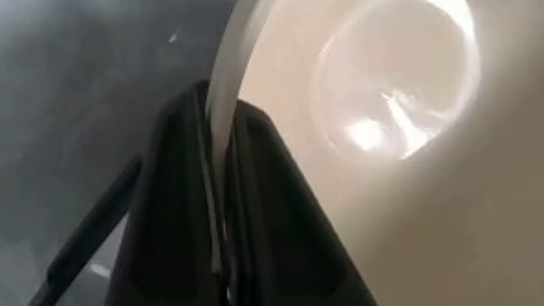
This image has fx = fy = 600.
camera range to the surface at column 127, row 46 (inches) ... 23.8
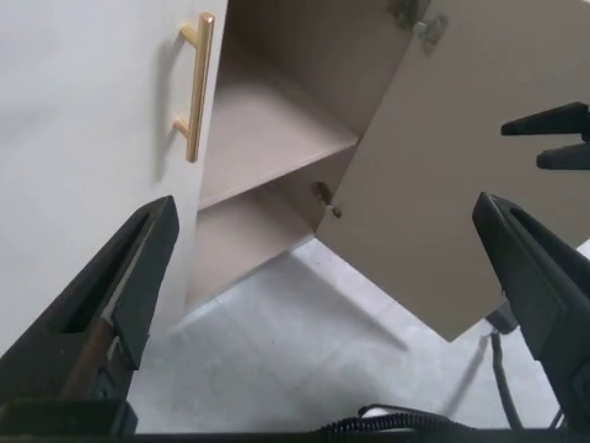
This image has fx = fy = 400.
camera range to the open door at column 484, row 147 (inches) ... 24.3
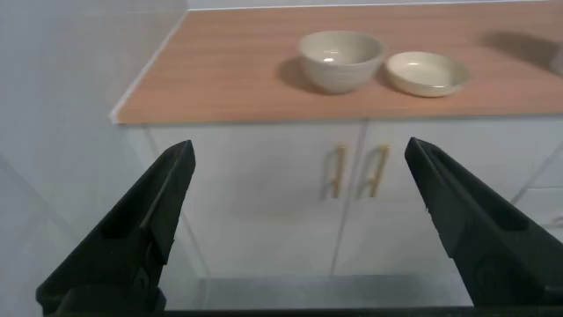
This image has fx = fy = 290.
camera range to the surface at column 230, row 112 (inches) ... 16.0
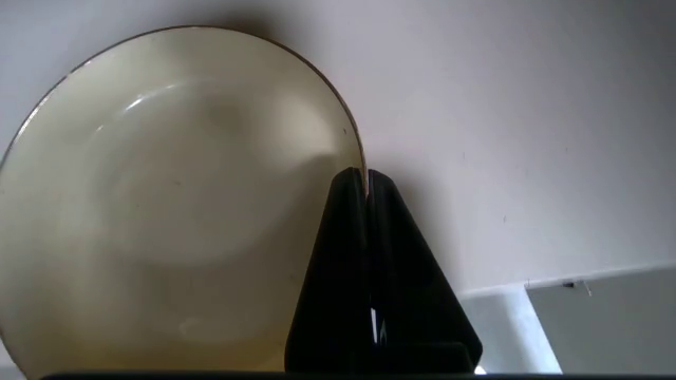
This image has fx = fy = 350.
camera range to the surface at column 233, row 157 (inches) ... 6.2
